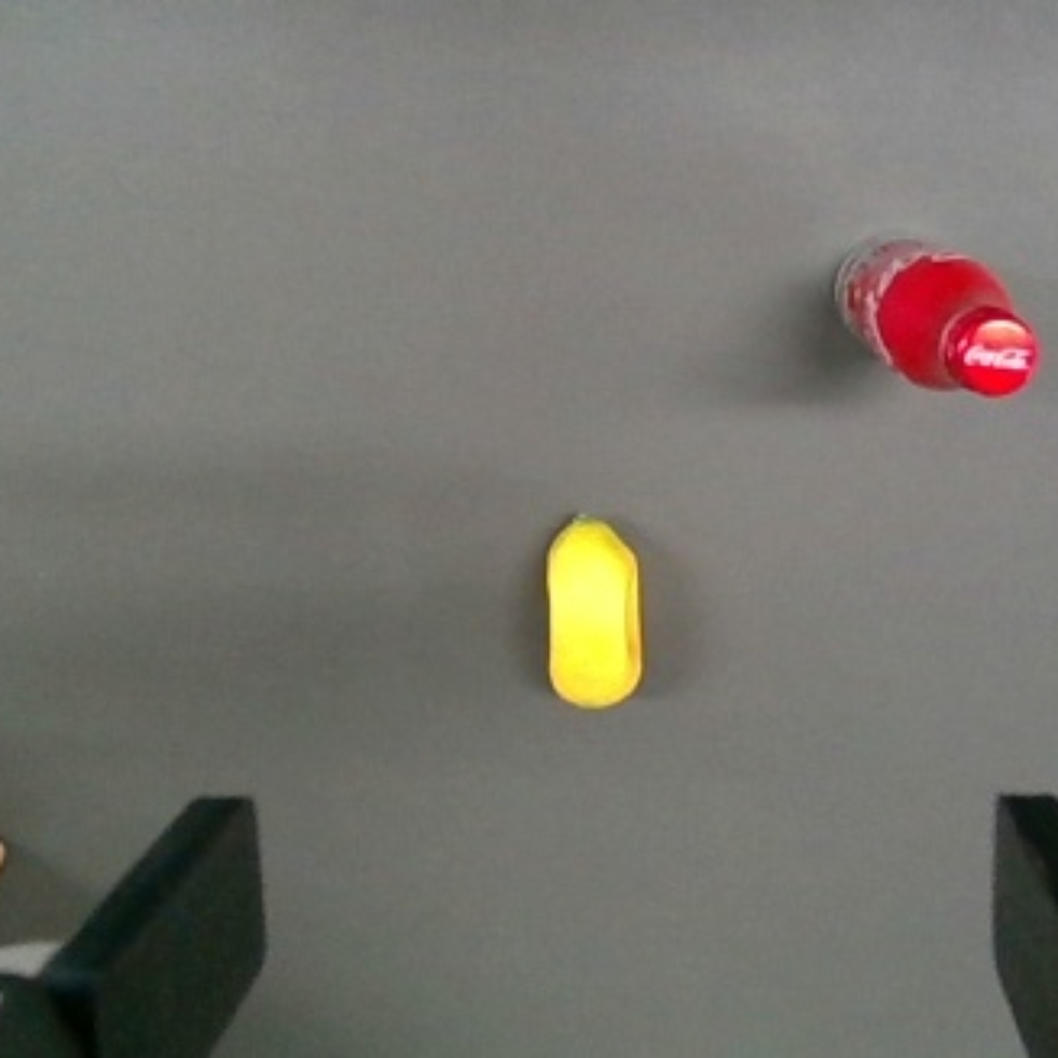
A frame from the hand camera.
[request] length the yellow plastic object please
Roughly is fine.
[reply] 3 in.
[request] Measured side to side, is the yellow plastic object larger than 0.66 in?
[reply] Yes.
